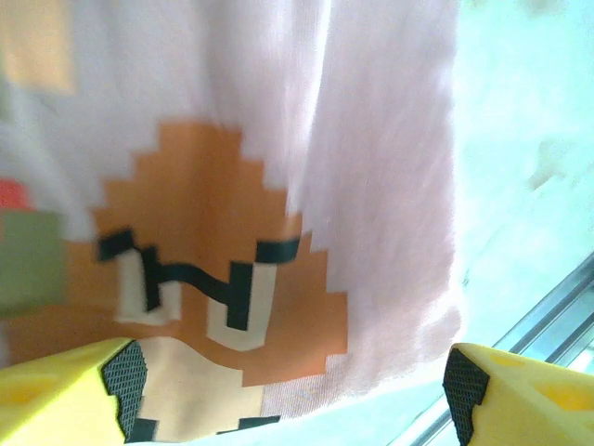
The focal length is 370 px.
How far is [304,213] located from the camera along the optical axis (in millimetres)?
139

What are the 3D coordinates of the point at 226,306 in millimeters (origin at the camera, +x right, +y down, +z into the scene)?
(-23, 29, 132)

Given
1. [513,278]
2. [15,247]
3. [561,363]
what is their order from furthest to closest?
[561,363] → [513,278] → [15,247]

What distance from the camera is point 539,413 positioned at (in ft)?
0.199

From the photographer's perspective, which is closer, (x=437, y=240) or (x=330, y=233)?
(x=330, y=233)

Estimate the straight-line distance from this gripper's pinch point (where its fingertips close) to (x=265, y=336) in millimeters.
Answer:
47

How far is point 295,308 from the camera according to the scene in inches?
5.62

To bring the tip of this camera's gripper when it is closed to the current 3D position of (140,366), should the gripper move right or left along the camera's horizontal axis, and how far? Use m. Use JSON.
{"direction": "left", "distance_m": 0.040}

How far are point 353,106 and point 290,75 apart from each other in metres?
0.028

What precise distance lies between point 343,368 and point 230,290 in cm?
6.3

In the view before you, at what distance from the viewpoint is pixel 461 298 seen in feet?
0.599

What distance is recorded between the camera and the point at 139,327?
12.1cm

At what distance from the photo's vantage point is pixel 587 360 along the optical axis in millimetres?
237

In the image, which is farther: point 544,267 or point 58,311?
point 544,267

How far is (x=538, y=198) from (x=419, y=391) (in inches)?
4.70

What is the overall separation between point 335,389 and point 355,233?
0.223ft

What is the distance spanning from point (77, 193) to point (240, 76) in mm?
64

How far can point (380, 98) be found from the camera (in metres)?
0.144

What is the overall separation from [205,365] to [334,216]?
7.4cm

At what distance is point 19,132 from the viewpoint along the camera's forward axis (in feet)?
0.330

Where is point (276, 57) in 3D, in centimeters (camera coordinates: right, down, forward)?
(-0.5, -5.8, 12.5)

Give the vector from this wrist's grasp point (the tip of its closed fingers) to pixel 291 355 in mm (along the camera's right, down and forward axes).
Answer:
(0, 16, 49)

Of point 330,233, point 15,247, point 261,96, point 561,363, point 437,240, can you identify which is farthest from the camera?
point 561,363

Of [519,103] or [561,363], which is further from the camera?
[561,363]

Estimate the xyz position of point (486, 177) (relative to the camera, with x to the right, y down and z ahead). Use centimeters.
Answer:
(9.5, -2.3, 17.5)

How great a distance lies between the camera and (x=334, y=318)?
151 mm

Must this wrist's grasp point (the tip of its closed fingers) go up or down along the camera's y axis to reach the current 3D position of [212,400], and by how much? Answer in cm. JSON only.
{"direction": "down", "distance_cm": 3.0}
